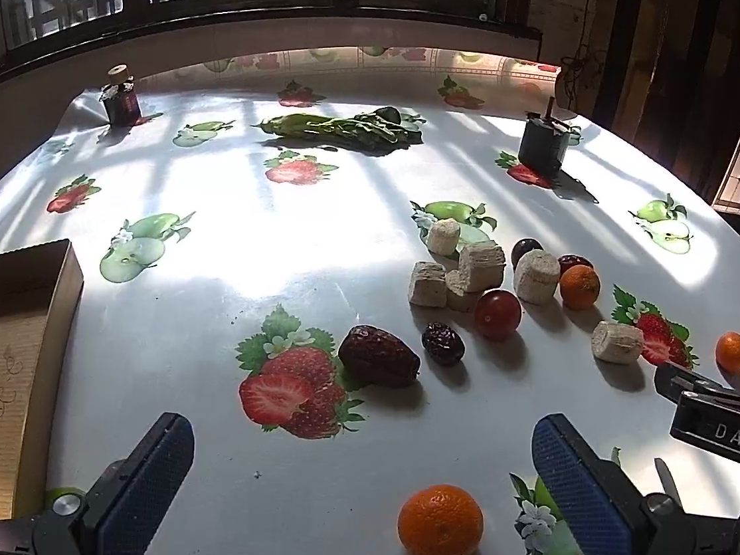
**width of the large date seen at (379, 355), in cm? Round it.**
Roughly 4 centimetres.

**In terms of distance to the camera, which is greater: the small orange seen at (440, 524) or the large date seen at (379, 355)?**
The large date.

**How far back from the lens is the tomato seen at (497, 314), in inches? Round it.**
Roughly 9 inches.

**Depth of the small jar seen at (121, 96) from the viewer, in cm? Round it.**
Roughly 50 centimetres.

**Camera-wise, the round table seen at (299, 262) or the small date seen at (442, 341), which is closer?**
The small date.

